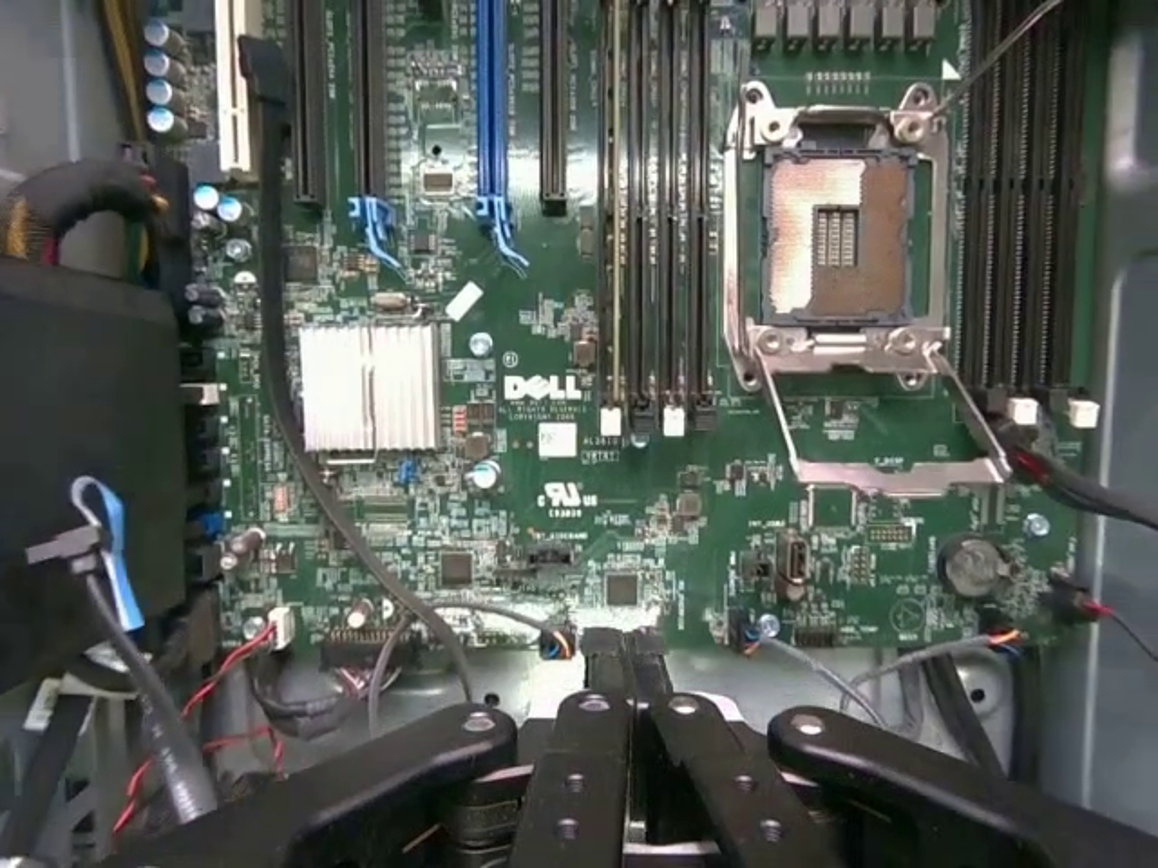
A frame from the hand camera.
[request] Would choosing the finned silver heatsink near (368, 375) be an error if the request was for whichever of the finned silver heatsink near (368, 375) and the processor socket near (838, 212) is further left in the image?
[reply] no
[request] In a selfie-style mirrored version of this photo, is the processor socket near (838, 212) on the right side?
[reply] no
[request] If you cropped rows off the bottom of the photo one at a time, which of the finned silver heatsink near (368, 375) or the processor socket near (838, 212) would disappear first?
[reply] the finned silver heatsink
